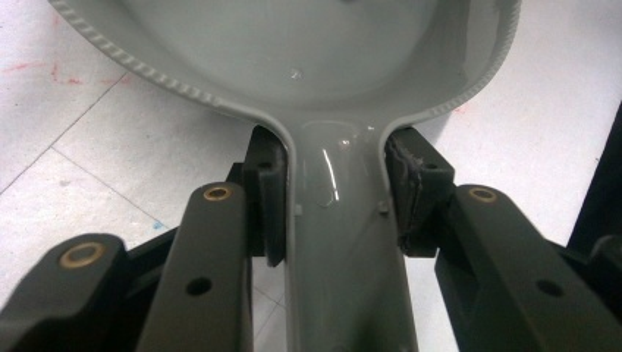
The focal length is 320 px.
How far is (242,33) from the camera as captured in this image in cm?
11.8

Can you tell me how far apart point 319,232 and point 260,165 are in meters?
0.023

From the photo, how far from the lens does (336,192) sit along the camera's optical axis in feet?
0.289

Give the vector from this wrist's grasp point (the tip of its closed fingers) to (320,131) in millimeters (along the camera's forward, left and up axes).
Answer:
(-10, 2, 9)

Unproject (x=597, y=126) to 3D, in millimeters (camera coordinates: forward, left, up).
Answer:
(174, -157, 27)

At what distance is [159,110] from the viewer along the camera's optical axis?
116 millimetres

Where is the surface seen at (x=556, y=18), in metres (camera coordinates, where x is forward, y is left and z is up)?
(0.180, -0.140, 0.090)

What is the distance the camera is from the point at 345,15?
0.132 metres

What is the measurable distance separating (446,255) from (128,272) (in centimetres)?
7.2

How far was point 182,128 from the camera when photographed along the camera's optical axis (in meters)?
0.117

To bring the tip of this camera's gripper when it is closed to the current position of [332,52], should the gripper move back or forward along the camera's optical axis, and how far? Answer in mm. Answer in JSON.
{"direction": "forward", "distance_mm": 20}

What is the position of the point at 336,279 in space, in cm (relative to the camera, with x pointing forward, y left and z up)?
(7.9, -0.6, -2.6)

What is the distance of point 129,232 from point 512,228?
111 mm

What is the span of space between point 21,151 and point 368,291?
11.7cm

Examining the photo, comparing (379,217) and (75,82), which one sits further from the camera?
(75,82)

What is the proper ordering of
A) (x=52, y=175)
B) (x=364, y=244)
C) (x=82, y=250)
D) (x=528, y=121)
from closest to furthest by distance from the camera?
(x=82, y=250) < (x=364, y=244) < (x=52, y=175) < (x=528, y=121)

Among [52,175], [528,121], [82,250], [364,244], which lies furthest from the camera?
[528,121]

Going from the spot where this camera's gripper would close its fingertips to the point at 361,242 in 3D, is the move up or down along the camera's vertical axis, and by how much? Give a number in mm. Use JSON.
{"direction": "down", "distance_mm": 22}

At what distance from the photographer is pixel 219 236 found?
0.064 meters

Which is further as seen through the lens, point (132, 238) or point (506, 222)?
point (132, 238)

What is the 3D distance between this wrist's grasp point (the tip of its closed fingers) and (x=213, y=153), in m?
0.042

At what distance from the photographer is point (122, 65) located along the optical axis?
8.2 centimetres

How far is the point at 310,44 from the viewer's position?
125mm

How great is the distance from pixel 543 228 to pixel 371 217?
4.62 inches

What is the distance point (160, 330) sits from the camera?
4.6 centimetres

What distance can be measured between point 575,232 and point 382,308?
14.1 centimetres

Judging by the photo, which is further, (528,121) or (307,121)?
(528,121)
